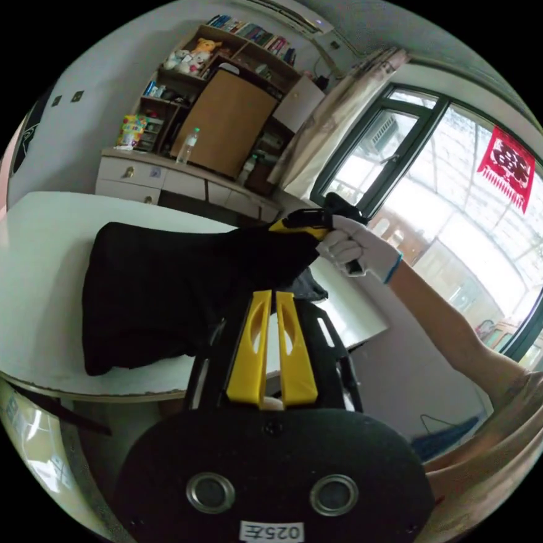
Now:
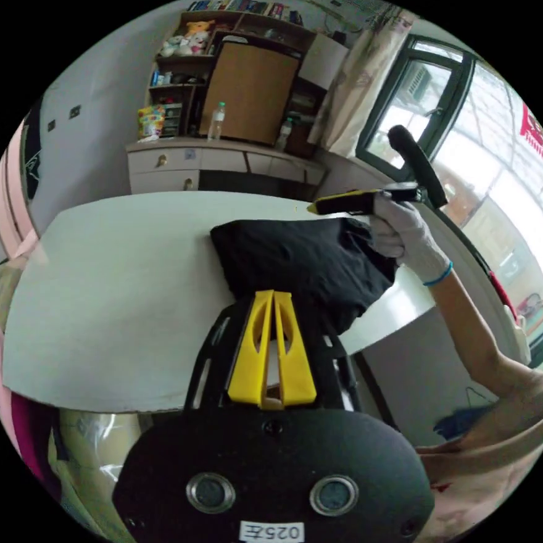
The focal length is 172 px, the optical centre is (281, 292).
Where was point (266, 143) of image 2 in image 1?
[229, 176]
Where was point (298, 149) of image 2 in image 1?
[257, 186]
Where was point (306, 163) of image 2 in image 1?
[263, 200]
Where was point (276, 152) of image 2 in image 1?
[236, 186]
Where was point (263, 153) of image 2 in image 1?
[223, 185]
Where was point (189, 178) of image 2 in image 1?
[150, 195]
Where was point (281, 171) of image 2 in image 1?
[237, 204]
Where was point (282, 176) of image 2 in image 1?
[238, 210]
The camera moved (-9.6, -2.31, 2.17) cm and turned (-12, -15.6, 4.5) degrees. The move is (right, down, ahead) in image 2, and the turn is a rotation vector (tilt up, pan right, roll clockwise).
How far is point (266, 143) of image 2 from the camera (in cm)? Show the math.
Match in image 1: (229, 176)
Lens distortion: too large to triangulate
Estimated depth ≈ 111.5 cm
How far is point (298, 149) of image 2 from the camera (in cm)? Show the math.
Match in image 1: (257, 186)
Lens distortion: too large to triangulate
Estimated depth ≈ 120.2 cm
